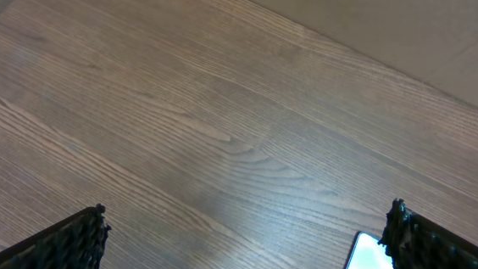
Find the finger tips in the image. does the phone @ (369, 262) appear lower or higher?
lower
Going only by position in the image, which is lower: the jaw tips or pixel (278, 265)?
pixel (278, 265)
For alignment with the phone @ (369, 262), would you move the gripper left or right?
right
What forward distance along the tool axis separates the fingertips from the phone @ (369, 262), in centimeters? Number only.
19.7
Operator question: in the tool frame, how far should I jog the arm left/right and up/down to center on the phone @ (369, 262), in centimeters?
19.0 to the right / 27.7 down
